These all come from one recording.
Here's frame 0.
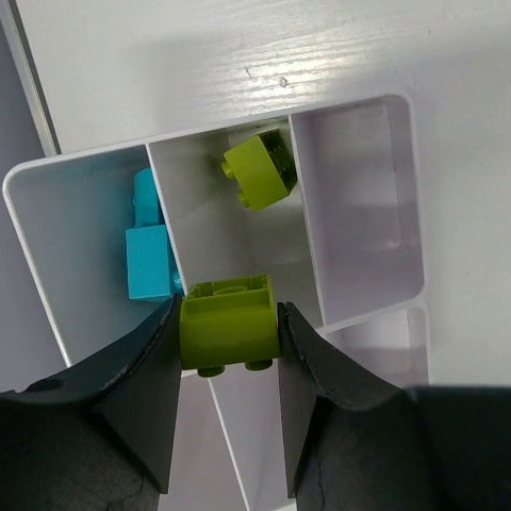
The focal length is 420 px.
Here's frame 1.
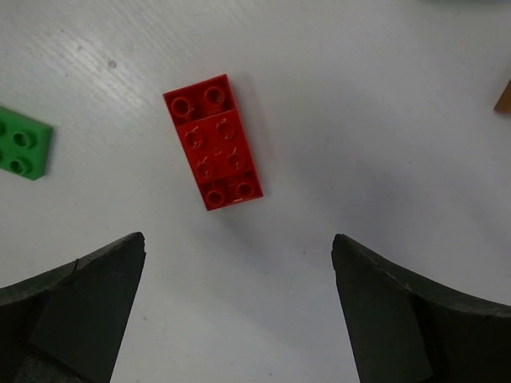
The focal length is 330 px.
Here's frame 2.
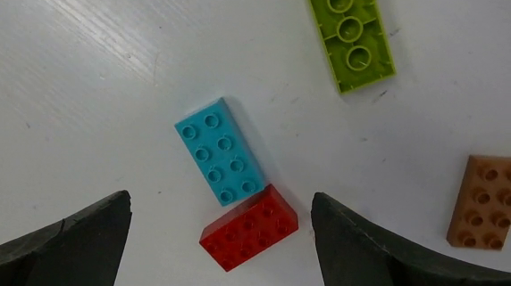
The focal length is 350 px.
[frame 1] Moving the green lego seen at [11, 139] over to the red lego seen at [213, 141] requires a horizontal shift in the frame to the right.
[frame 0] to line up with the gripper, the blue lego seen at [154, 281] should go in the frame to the right.
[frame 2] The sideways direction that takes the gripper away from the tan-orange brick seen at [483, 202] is left.
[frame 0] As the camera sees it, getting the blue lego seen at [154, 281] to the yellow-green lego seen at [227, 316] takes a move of 0.03 metres to the right, 0.01 metres down and 0.05 metres back.
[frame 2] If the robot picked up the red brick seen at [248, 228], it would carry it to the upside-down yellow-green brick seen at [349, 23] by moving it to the right in the frame.
